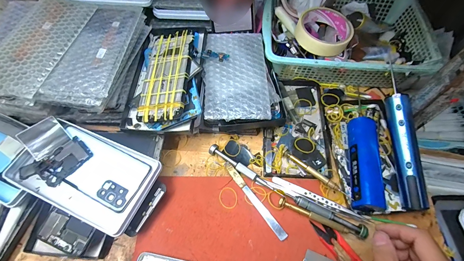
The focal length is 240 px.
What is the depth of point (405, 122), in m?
0.33
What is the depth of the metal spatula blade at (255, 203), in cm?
33.8
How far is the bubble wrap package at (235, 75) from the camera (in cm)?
37.1
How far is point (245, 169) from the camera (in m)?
0.35
